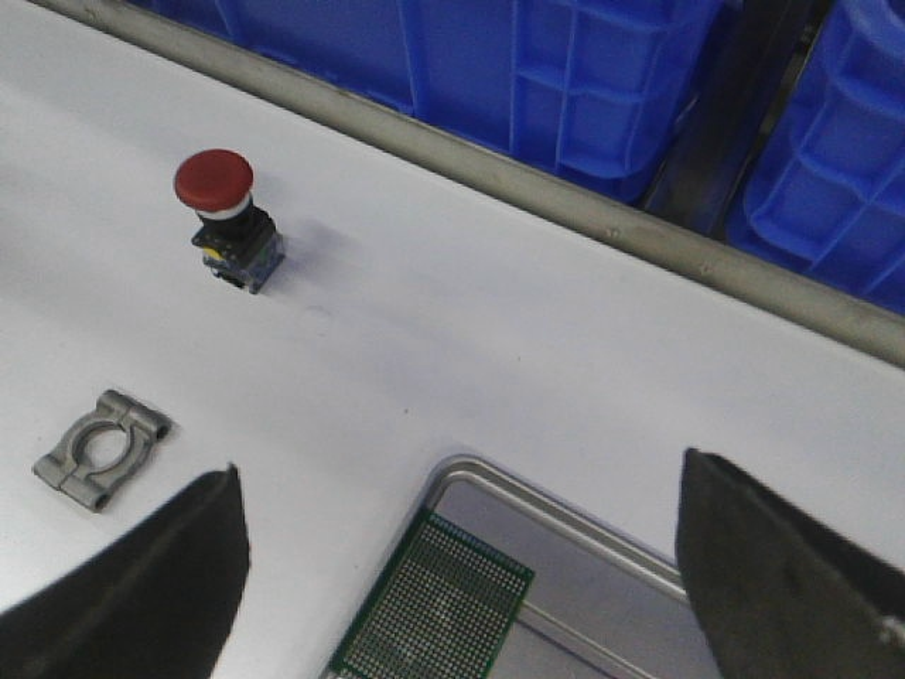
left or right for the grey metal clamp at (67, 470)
Left for the grey metal clamp at (67, 470).

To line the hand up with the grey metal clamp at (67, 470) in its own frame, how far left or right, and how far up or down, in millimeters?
Go 186 mm left and 112 mm down.

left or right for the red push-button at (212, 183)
Left for the red push-button at (212, 183).

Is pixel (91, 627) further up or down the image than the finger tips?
In the image, pixel (91, 627) appears further down.

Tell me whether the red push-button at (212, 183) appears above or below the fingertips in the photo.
In the photo, the red push-button at (212, 183) is above the fingertips.

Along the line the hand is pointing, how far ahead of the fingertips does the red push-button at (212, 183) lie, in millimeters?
About 248 mm along the axis.

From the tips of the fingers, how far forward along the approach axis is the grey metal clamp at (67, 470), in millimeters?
About 189 mm.

